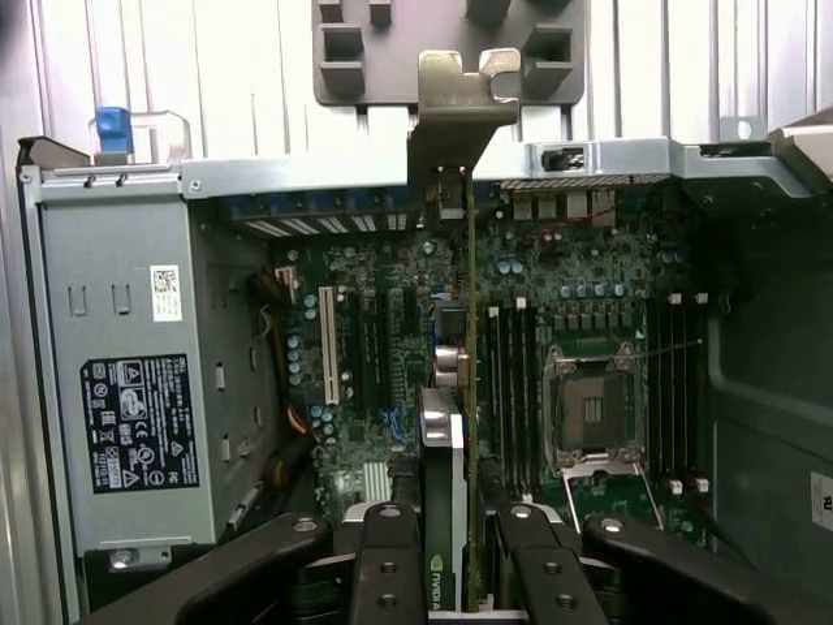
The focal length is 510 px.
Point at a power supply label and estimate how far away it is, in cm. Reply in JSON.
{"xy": [137, 396], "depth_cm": 23.8}
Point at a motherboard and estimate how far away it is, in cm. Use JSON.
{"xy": [591, 305], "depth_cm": 39.0}
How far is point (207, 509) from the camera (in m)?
0.244
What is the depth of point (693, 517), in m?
0.403
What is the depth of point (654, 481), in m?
0.397
